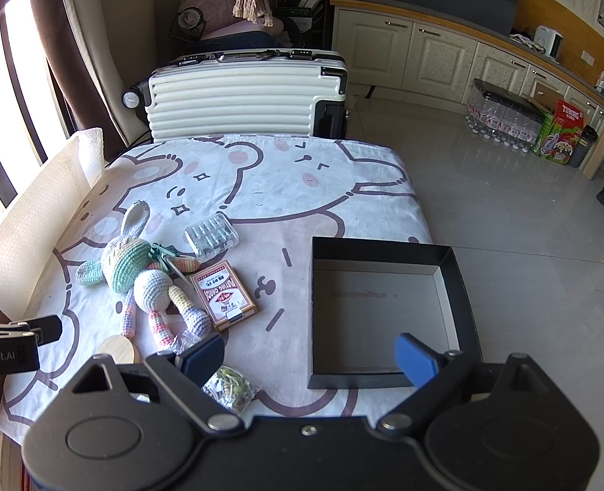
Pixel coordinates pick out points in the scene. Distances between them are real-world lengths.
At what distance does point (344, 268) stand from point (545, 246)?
31.49 inches

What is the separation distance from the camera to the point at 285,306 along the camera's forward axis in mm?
385

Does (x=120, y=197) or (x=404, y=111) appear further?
(x=404, y=111)

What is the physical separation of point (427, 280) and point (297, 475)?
410 millimetres

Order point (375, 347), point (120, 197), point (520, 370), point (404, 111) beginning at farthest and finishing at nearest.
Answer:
1. point (404, 111)
2. point (120, 197)
3. point (375, 347)
4. point (520, 370)

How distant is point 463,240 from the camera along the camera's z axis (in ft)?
2.343

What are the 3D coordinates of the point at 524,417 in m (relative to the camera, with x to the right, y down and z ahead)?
(0.050, 0.038, 0.044)

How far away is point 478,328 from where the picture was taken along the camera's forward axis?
0.544 meters

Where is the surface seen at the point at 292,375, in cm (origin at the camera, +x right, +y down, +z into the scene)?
(-1.2, 15.3, 32.5)

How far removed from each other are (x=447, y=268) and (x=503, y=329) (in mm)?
343

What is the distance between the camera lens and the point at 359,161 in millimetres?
615

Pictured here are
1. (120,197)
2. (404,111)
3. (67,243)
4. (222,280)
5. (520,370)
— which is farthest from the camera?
(404,111)

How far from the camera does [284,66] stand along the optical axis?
0.551 metres

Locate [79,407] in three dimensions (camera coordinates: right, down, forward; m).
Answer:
(-0.054, 0.037, 0.048)

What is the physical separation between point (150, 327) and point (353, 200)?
39.7 centimetres

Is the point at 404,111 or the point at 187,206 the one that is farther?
the point at 404,111

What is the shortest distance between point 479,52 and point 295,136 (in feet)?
3.978

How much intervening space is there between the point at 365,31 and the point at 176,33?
86.6cm

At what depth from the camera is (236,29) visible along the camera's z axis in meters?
0.667

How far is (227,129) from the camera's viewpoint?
66.3 centimetres

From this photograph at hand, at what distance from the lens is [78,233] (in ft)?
1.581

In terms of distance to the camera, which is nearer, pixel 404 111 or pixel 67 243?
pixel 67 243

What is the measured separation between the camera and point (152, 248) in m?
0.382
